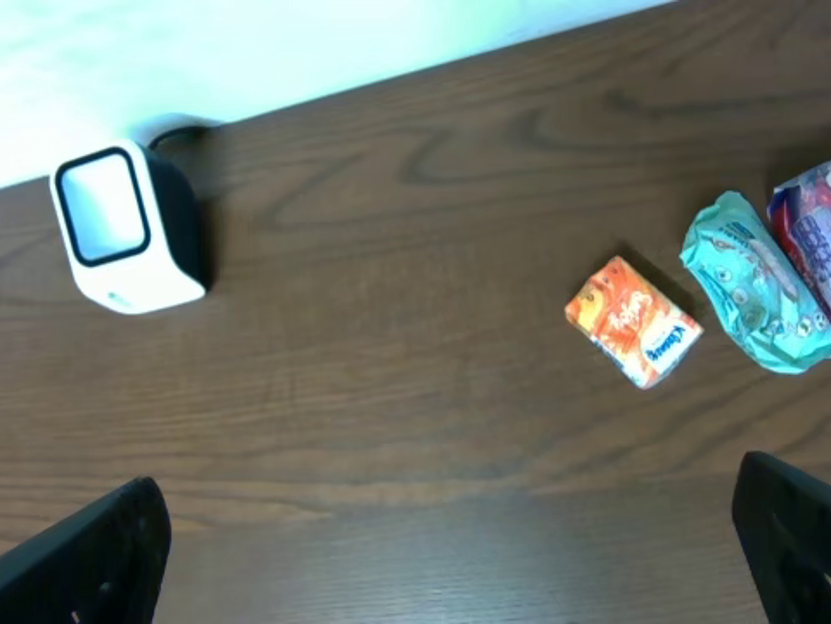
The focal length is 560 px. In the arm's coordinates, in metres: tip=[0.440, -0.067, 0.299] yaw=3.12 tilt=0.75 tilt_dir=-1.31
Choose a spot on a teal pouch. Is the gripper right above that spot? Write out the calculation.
Teal pouch: pixel (778, 326)
Going straight down, the gripper lands at: (548, 485)
Gap right in the image ~ 0.140 m
Gap up in the image ~ 0.091 m
Image right, in the arm's axes = (cos(yaw), sin(yaw)) = (cos(3.12), sin(3.12)) = (-1.000, 0.022)
Image up, in the arm's axes = (-sin(yaw), cos(yaw)) = (-0.022, -1.000)
Move = gap right * image right + gap up * image up = 0.140 * (-1.000, 0.022) + 0.091 * (-0.022, -1.000) = (-0.142, -0.088) m
Target = tip + move = (0.440, -0.067) + (-0.142, -0.088) = (0.298, -0.155) m
Distance to move = sqrt((-0.142)**2 + (-0.088)**2) = 0.167 m
Lined up (within 0.02 m)? 0.167 >= 0.02, so no
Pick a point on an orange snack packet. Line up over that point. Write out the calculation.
Orange snack packet: pixel (620, 311)
Going straight down, the gripper lands at: (548, 485)
Gap right in the image ~ 0.053 m
Gap up in the image ~ 0.109 m
Image right, in the arm's axes = (cos(yaw), sin(yaw)) = (cos(3.12), sin(3.12)) = (-1.000, 0.022)
Image up, in the arm's axes = (-sin(yaw), cos(yaw)) = (-0.022, -1.000)
Move = gap right * image right + gap up * image up = 0.053 * (-1.000, 0.022) + 0.109 * (-0.022, -1.000) = (-0.055, -0.108) m
Target = tip + move = (0.440, -0.067) + (-0.055, -0.108) = (0.385, -0.175) m
Distance to move = sqrt((-0.055)**2 + (-0.108)**2) = 0.121 m
Lined up before moving (within 0.02 m)? 0.121 >= 0.02, so no
